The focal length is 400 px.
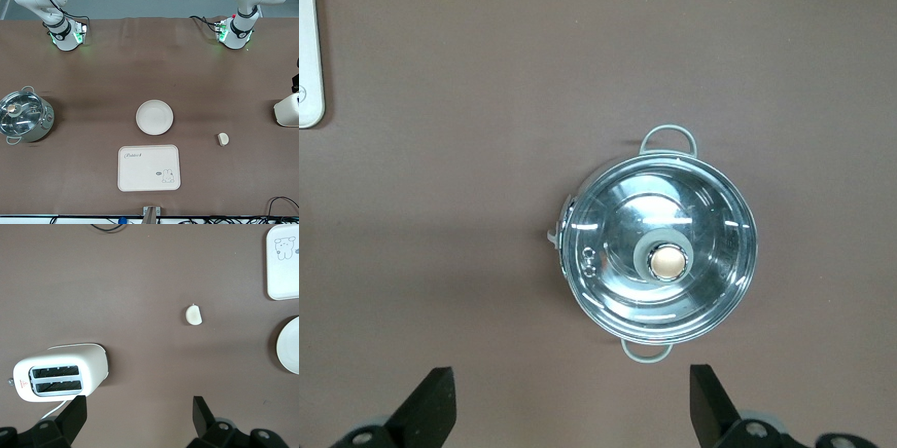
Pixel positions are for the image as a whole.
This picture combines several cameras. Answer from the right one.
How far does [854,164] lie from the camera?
0.612 m

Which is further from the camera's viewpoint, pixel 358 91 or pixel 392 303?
pixel 392 303

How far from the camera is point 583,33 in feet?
1.915

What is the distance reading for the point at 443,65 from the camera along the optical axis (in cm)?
58.7

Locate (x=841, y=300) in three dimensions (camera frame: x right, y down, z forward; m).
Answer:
(0.395, 0.125, 0.640)

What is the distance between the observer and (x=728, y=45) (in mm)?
588

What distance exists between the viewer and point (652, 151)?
489 millimetres

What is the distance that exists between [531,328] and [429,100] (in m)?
0.386

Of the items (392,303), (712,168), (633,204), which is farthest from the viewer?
(392,303)

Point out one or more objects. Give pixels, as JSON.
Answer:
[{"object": "glass lid", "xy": [657, 249]}]

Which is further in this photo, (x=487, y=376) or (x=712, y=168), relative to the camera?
(x=487, y=376)

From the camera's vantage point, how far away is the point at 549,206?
2.022 ft

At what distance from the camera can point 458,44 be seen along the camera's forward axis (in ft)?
1.915

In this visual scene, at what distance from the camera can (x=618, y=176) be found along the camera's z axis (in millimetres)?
503

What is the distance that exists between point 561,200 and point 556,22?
262 millimetres

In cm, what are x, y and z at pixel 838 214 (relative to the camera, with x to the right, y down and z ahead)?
(38.0, -1.4, 62.2)

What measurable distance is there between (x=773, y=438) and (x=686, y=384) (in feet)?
1.985

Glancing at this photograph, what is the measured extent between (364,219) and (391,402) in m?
0.307
